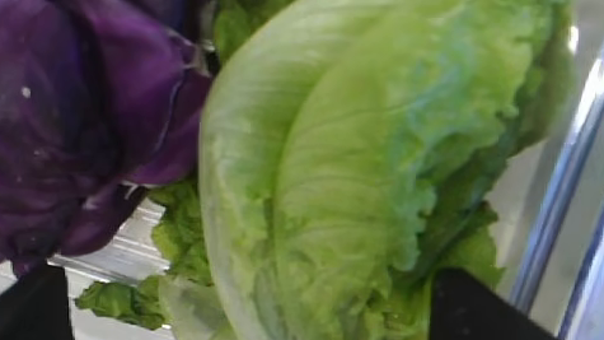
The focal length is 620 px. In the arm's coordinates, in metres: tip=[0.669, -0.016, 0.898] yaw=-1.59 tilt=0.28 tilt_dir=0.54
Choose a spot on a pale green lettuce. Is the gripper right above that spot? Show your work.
Pale green lettuce: pixel (375, 150)
Going straight down, the gripper lands at: (268, 266)
Gap right in the picture ~ 0.023 m
Gap up in the picture ~ 0.031 m
Picture right, in the arm's axes = (cos(yaw), sin(yaw)) = (cos(-1.59), sin(-1.59)) = (-0.019, -1.000)
Picture up, in the arm's axes = (-sin(yaw), cos(yaw)) = (1.000, -0.019)
Move = gap right * picture right + gap up * picture up = 0.023 * (-0.019, -1.000) + 0.031 * (1.000, -0.019) = (0.031, -0.024) m
New position = tip + move = (0.669, -0.016) + (0.031, -0.024) = (0.700, -0.040) m
Distance to move = sqrt(0.031**2 + (-0.024)**2) = 0.039 m
Lined up (within 0.02 m)? 0.039 >= 0.02, so no
